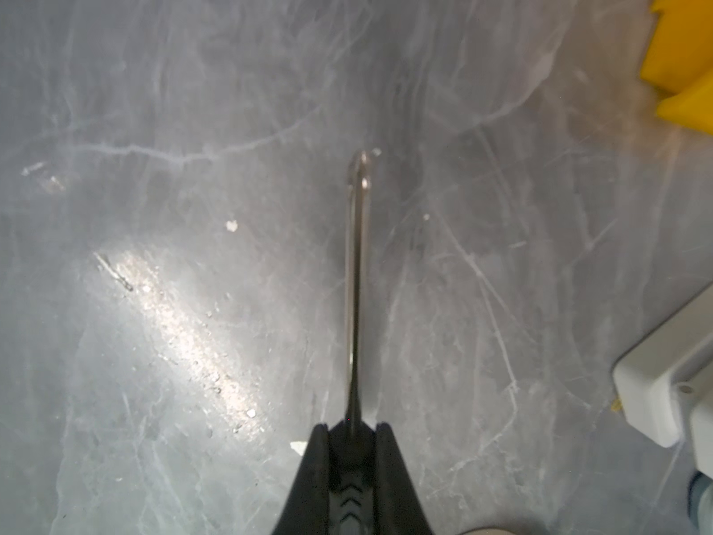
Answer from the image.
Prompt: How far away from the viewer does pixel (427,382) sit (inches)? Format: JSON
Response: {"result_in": 6.9}

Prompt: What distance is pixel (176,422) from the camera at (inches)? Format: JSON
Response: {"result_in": 5.7}

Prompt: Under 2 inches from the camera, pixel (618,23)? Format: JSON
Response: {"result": false}

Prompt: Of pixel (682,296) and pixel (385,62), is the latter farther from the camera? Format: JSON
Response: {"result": false}

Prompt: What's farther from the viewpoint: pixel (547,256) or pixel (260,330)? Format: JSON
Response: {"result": "pixel (547,256)"}

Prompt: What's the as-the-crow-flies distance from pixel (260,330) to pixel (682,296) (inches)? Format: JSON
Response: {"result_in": 11.3}

